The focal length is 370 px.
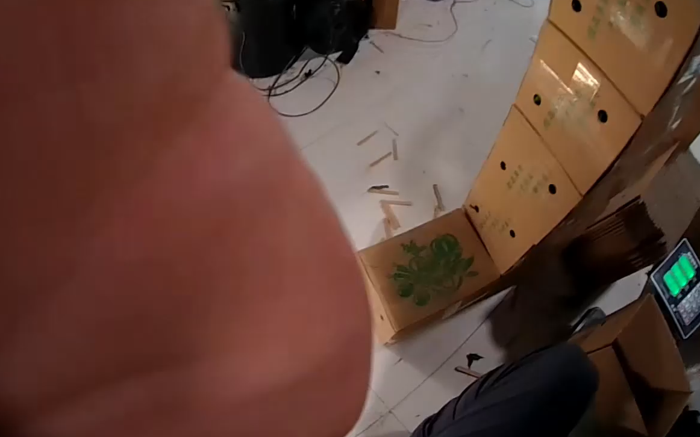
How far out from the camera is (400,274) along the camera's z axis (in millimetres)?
812

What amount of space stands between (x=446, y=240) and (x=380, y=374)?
0.355 m

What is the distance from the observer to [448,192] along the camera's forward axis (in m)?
1.106

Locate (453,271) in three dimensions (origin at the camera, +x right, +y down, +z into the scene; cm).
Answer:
(23.7, 12.2, 81.0)

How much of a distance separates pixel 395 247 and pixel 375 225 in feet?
0.753

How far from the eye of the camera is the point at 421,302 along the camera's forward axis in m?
0.777

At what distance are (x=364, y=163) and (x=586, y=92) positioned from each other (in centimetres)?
80.3

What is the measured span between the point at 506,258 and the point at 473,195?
171 mm

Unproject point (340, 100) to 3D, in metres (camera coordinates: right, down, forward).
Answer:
(-0.026, -0.423, 1.284)

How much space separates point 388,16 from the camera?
1449mm

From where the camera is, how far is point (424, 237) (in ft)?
2.792

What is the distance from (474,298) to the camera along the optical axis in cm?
85.6

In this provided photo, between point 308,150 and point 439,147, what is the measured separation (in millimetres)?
437

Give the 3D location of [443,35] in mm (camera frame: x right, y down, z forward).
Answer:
(461, -812, 1506)

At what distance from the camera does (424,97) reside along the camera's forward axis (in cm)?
130.7

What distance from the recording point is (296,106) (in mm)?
1257

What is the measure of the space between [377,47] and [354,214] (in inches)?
31.44

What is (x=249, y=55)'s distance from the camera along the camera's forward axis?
1.225 meters
